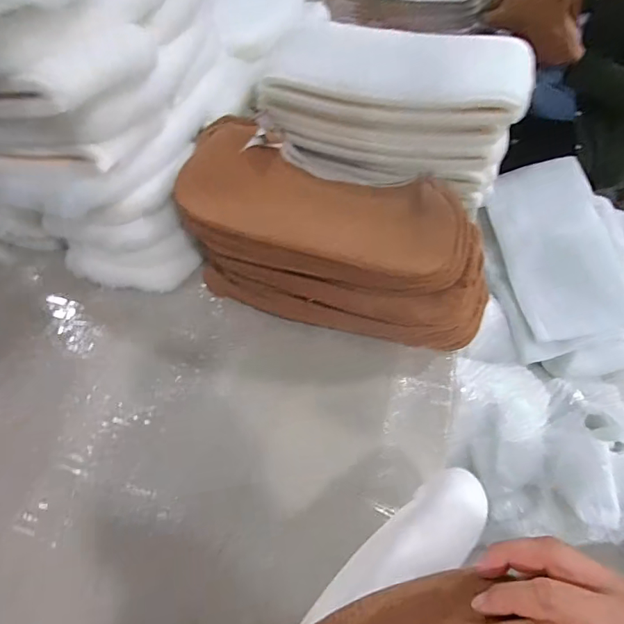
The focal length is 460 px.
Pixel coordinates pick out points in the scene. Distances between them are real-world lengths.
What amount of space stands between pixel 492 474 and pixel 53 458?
909 millimetres

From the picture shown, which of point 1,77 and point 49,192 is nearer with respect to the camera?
point 1,77

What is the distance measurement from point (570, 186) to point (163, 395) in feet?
3.965

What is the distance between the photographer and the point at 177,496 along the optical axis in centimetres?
63.7

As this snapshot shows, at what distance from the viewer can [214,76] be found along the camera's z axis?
814mm

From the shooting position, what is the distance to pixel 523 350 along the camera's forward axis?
45.41 inches

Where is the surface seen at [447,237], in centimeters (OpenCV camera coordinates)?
(20.8, -11.3, 70.6)

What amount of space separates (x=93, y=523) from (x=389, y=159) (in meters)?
0.774

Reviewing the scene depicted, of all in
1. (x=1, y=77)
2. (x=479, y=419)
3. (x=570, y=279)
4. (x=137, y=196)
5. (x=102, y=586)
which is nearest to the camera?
(x=1, y=77)

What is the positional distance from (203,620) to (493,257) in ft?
3.494

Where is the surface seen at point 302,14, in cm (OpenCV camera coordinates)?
(-2.2, -70.7, 109.5)

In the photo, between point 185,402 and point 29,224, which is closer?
point 185,402

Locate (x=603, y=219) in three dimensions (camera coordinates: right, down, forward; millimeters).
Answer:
(804, -254, 1269)

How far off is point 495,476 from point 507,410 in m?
0.173

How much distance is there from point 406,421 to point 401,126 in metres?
0.532

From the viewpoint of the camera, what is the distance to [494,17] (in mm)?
1324

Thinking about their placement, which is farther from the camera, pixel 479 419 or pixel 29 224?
pixel 479 419

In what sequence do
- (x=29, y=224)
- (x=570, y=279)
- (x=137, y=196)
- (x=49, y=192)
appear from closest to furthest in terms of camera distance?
(x=49, y=192) → (x=137, y=196) → (x=29, y=224) → (x=570, y=279)

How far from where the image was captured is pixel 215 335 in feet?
2.664

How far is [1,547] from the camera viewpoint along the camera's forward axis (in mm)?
584

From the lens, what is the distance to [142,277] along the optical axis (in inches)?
32.56

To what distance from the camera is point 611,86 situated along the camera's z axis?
4.429 ft

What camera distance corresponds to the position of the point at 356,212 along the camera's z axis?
29.28 inches
